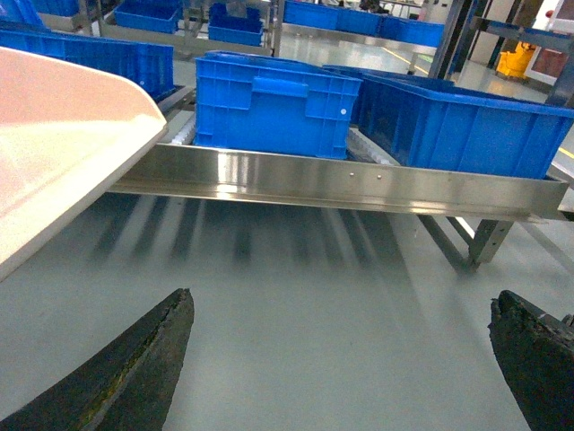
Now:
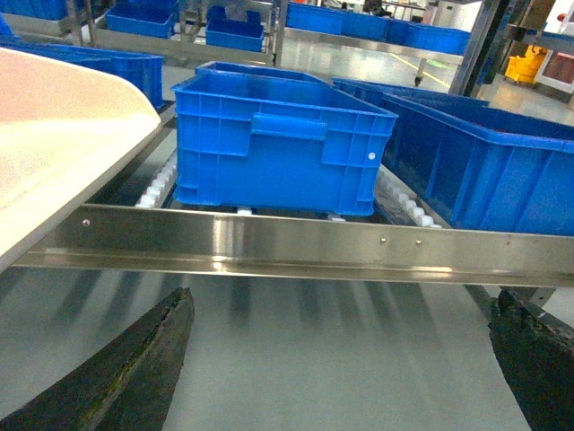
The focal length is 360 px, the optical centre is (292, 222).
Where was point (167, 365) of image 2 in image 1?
on the gripper
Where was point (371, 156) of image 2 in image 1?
[343, 112]
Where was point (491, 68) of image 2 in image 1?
[460, 57]
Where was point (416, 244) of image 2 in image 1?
[378, 178]
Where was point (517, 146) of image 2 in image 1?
[451, 102]
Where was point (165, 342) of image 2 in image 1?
on the gripper
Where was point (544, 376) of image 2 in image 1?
on the gripper
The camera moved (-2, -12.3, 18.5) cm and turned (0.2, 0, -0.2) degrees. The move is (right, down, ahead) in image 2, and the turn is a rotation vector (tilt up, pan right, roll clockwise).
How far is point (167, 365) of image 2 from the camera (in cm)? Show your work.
Same point in image 1: it moves with the camera, so can't triangulate
Estimated depth ~ 8.8 cm
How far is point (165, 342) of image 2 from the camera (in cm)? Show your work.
Same point in image 1: it moves with the camera, so can't triangulate
Estimated depth ~ 8.4 cm
